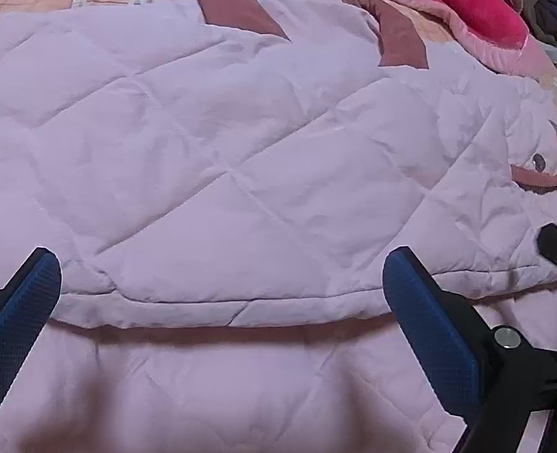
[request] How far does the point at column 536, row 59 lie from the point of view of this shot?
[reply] 415 millimeters.
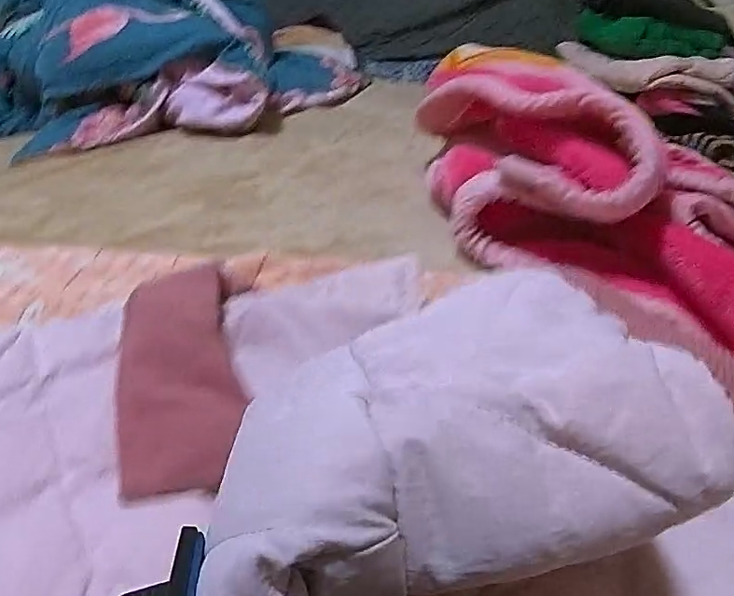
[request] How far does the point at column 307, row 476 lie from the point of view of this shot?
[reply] 87 millimeters.
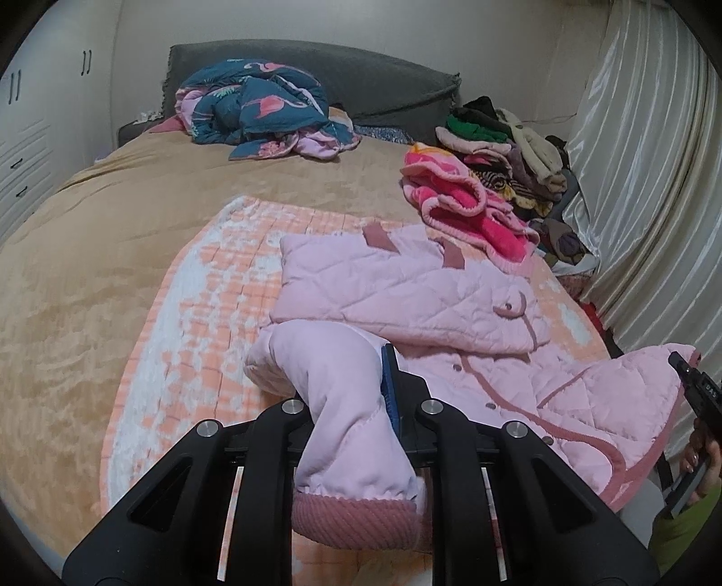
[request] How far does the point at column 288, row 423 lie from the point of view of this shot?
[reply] 75 millimeters.
